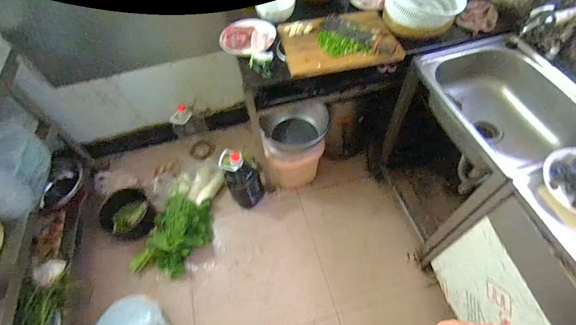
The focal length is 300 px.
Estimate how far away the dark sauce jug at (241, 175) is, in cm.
146.6
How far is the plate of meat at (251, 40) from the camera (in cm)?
105.2
